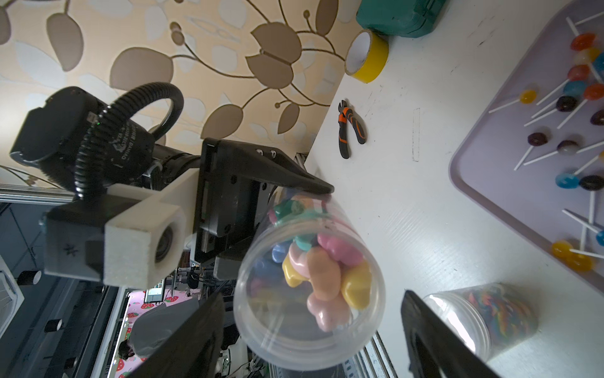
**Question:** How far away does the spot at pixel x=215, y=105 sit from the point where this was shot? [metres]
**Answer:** It's about 0.608 m away.

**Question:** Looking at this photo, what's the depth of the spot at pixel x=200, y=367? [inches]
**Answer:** About 3.2 in.

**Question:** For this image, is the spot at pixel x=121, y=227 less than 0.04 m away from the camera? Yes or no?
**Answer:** No

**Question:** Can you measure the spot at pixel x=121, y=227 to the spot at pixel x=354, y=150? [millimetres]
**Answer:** Estimated: 453 mm.

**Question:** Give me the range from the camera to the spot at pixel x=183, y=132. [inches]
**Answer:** 24.8 in.

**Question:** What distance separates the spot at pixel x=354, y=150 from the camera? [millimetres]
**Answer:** Its depth is about 491 mm.

